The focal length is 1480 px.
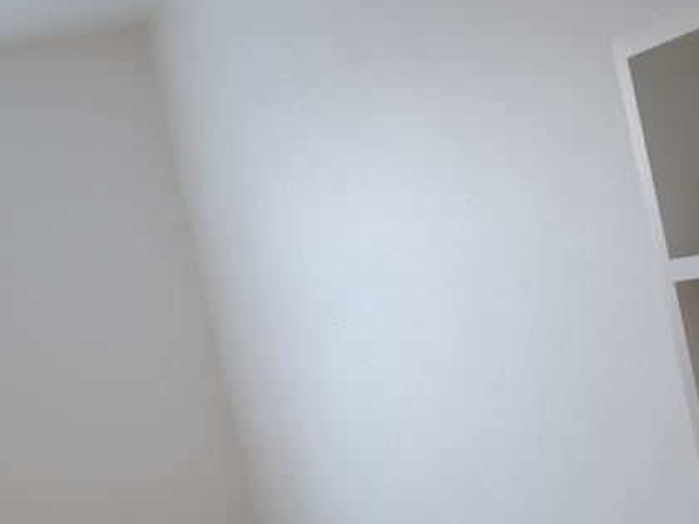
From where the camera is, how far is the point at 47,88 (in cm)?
678

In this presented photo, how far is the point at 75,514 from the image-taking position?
21.8 ft

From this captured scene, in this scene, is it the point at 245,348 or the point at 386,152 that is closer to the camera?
the point at 386,152

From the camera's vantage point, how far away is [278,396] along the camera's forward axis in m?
6.19

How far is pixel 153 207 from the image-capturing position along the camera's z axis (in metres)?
6.90

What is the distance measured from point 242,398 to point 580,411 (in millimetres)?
3112

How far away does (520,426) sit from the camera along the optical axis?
13.6 feet

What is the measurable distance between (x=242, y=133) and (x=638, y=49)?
3.43m

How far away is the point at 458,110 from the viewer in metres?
4.11

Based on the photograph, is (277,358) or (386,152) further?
(277,358)

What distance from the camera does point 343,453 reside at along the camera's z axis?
18.3ft

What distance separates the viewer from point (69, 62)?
22.4 ft

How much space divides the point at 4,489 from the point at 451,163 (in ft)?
10.6

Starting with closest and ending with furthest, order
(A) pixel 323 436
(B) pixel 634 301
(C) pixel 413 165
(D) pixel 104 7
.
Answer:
(B) pixel 634 301
(C) pixel 413 165
(A) pixel 323 436
(D) pixel 104 7

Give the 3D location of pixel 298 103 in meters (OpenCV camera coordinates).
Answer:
(-0.18, -0.55, 5.26)

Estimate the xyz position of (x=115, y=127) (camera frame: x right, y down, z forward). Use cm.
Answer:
(-108, -62, 687)

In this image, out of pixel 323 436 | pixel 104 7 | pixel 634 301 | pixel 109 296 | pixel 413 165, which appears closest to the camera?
pixel 634 301

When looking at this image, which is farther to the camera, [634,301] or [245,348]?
[245,348]

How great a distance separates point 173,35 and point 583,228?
3322 mm

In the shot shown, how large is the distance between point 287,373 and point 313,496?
1.71 ft

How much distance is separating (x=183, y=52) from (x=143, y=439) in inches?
69.8

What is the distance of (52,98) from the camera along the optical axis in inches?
267

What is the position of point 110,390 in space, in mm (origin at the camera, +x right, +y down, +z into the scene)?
(-1095, 589, 6749)
